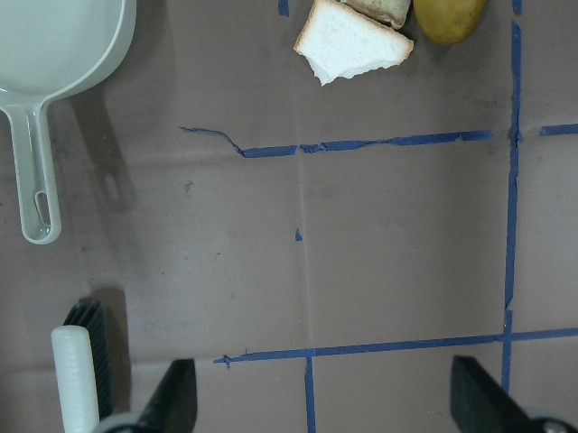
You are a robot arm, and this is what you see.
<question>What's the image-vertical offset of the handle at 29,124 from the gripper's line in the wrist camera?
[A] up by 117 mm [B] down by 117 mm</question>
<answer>A</answer>
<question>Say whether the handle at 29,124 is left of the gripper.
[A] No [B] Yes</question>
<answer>B</answer>
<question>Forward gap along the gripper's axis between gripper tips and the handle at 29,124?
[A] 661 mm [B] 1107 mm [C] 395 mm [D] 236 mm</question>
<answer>D</answer>
